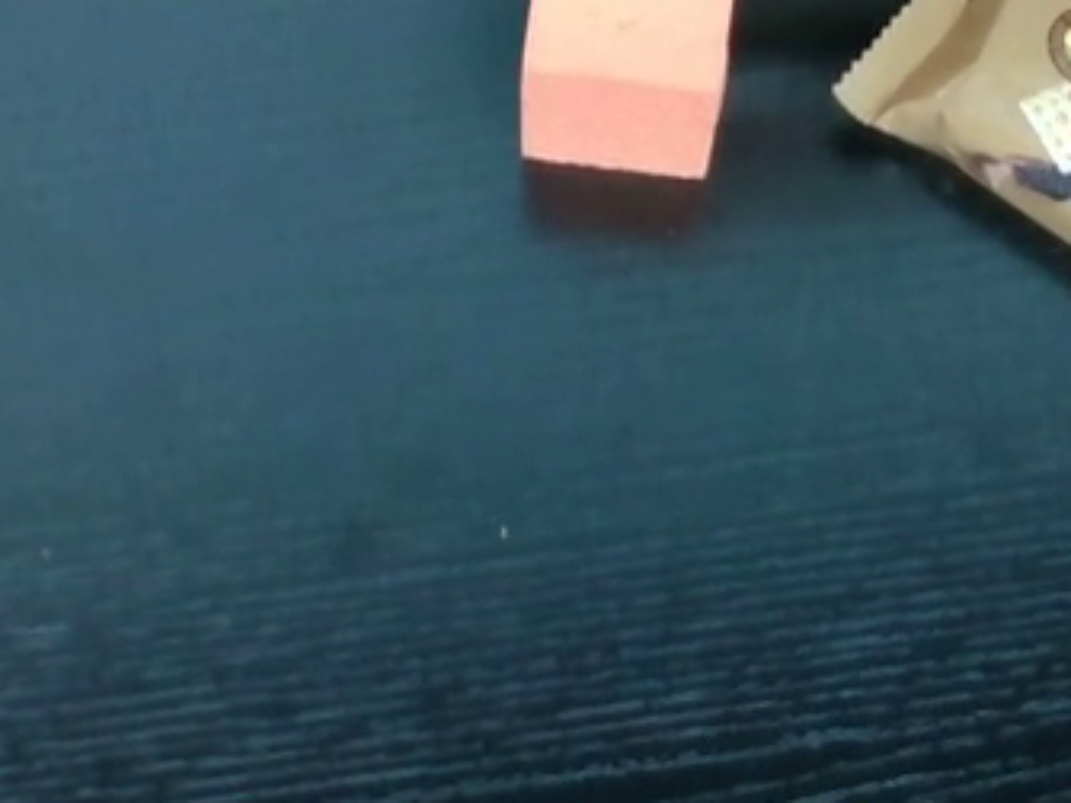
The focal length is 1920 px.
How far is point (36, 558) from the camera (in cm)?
32.7
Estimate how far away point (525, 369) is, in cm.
34.9
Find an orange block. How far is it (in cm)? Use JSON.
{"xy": [628, 23], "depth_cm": 33.9}
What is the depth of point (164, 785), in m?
0.315
